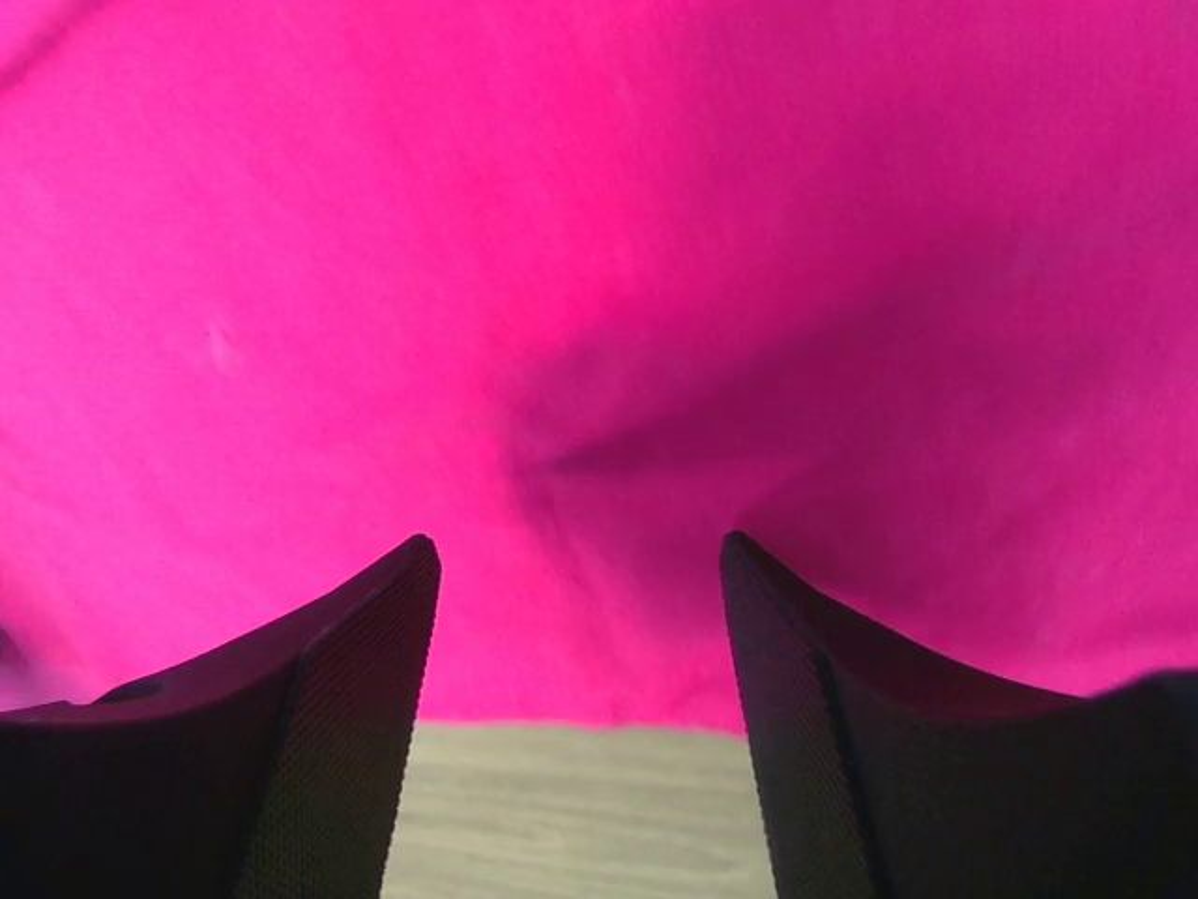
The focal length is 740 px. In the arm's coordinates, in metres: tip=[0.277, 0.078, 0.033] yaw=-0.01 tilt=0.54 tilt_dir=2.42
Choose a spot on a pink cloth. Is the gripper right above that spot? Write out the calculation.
Pink cloth: at (571, 291)
Going straight down, the gripper lands at: (607, 510)
Error right in the picture ≈ -0.006 m
Error up in the picture ≈ 0.048 m
Picture right, in the arm's axes = (cos(yaw), sin(yaw)) = (cos(-0.01), sin(-0.01)) = (1.000, -0.010)
Picture up, in the arm's axes = (-sin(yaw), cos(yaw)) = (0.010, 1.000)
Move = error right × picture right + error up × picture up = -0.006 × (1.000, -0.010) + 0.048 × (0.010, 1.000) = (-0.006, 0.048) m
Target = tip + move = (0.277, 0.078) + (-0.006, 0.048) = (0.271, 0.126) m
Distance to move = √((-0.006)² + 0.048²) = 0.048 m
Lined up (within 0.02 m)? 0.048 ≥ 0.02, so no
